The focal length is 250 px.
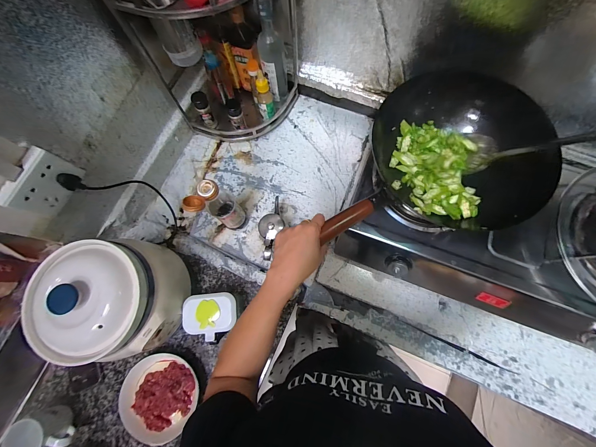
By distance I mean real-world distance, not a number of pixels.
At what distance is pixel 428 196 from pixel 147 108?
65.8cm

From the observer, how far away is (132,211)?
653 mm

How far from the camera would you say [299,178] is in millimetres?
721

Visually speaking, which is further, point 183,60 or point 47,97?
point 183,60

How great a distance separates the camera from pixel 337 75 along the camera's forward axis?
0.694 meters

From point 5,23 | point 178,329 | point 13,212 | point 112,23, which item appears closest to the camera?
point 5,23

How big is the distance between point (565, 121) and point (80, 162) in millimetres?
1028

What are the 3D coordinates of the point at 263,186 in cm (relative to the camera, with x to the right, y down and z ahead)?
(-9.9, -10.5, 71.6)

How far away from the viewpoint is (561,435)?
2.278 feet

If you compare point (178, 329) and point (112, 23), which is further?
point (178, 329)

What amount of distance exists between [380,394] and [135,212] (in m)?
0.678

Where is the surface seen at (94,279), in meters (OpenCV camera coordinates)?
(-0.351, 0.097, 0.436)

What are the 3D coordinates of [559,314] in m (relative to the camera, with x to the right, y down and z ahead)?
(0.926, 0.324, 0.895)

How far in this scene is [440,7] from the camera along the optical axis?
1.531 feet

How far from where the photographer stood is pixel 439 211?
484 millimetres

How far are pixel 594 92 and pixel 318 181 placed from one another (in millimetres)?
578

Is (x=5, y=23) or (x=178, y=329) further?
(x=178, y=329)

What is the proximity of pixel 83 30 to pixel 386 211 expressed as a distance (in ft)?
2.102

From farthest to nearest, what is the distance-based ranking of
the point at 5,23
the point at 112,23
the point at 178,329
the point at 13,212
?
1. the point at 178,329
2. the point at 112,23
3. the point at 13,212
4. the point at 5,23

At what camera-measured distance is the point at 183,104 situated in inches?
26.86

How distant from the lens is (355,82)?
0.694 metres

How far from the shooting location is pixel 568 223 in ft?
1.761

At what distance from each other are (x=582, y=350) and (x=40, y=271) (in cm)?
112.5
